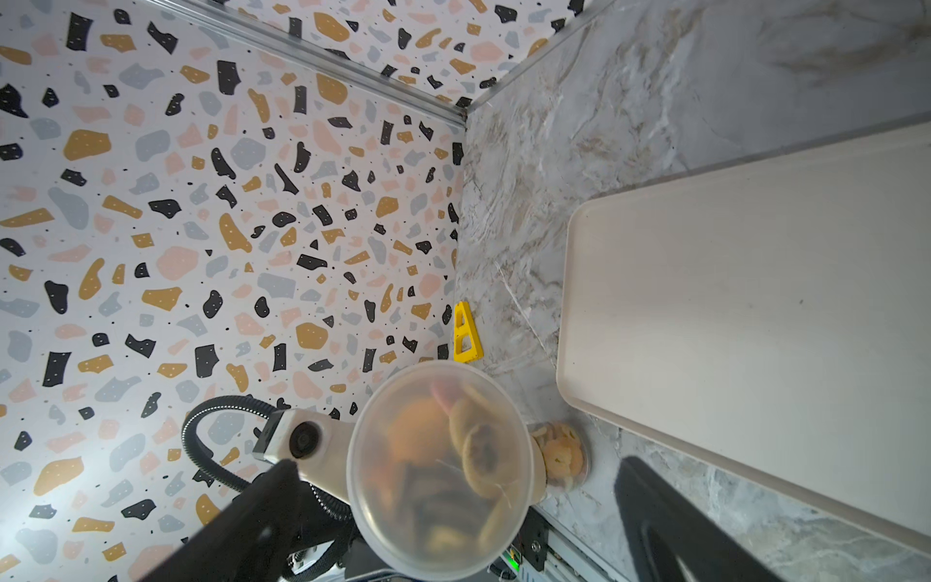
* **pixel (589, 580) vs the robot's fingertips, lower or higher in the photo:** lower
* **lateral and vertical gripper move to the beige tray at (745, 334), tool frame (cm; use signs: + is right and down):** (26.6, 8.3)
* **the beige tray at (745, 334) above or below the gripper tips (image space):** above
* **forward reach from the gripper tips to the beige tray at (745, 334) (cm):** 19.4
